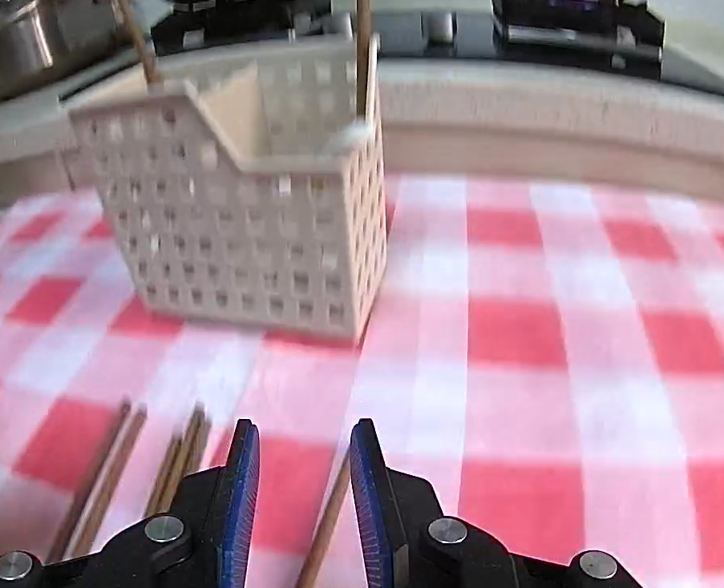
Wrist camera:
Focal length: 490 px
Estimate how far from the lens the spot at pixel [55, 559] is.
Approximately 164 mm.
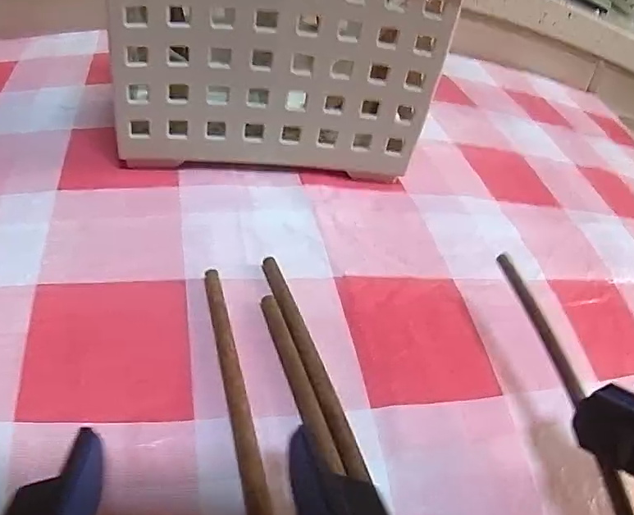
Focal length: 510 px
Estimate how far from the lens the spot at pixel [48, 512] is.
Approximately 72 mm.
